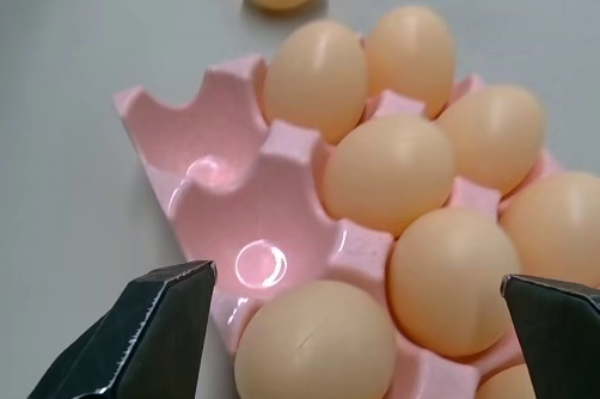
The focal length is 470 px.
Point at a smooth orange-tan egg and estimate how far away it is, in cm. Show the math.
Pixel: (314, 86)
Opposite edges: (271, 60), (366, 94)
Apparent span = √((366 − 271)² + (94 − 60)²) = 101 px
Real span ≈ 3.7 cm
Depth = focal length × real span / apparent span = 470 × 3.7 / 101 = 17.2 cm
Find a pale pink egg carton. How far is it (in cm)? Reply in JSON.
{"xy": [234, 200], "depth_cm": 16.0}
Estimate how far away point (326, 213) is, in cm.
15.9
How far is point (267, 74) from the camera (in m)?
0.174
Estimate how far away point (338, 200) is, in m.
0.152
